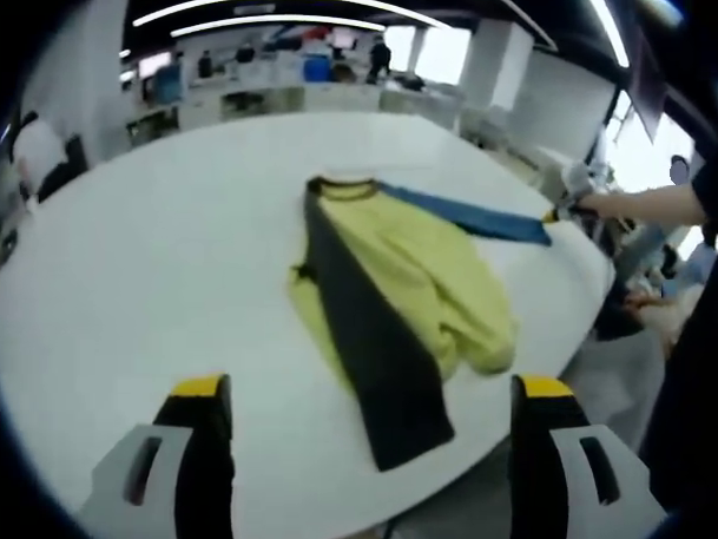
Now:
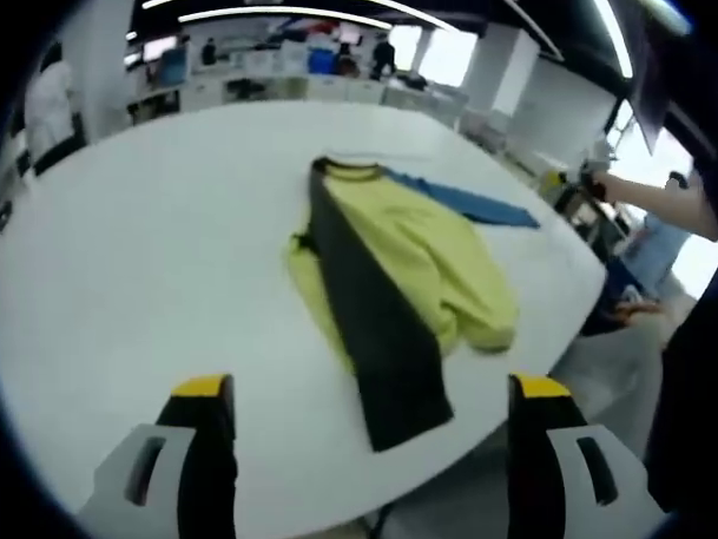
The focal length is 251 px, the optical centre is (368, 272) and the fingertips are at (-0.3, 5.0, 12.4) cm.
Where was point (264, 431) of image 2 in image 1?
[265, 447]
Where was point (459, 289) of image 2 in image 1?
[457, 310]
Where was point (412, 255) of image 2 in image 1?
[409, 276]
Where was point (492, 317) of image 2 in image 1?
[491, 338]
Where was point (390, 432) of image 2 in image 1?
[394, 451]
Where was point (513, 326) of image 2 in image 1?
[512, 345]
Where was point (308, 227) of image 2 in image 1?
[305, 254]
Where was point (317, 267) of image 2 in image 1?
[317, 296]
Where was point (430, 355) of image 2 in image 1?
[431, 378]
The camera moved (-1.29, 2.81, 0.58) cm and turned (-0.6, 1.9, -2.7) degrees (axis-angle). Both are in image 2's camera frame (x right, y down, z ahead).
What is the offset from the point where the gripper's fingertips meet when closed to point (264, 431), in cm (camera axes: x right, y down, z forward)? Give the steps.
In image 1: (265, 447)
Lens distortion: too large to triangulate
Depth ≈ 16.8 cm
Right of the camera ≈ -8.8 cm
Down from the camera ≈ 13.4 cm
Offset = (right, down, depth) − fingertips = (-8.8, 13.4, 16.8) − (-0.3, 5.0, 12.4) = (-8.5, 8.4, 4.4) cm
Between the fingers? no
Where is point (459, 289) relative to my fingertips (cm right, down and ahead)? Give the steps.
In image 1: (457, 310)
Lens distortion: small
With the camera's turn undone = (457, 310) rotated by (0.6, -1.9, 2.7) degrees = (446, 311)
Shift in y = 311 − 289 = 22 px
Pixels from centre = 311 − 272 = 39 px
Depth = (focal length × move down − pixels from centre × move ahead) ÷ shift = (251 × 2.81 − 39 × 0.58) ÷ 22 = (705.31 − 22.62) ÷ 22 = 682.69 ÷ 22 = 31.0 cm
Right of the camera ≈ 11.7 cm
Down from the camera ≈ 2.2 cm
Offset = (right, down, depth) − fingertips = (11.7, 2.2, 31.0) − (-0.3, 5.0, 12.4) = (12.0, -2.8, 18.6) cm
Between the fingers? no
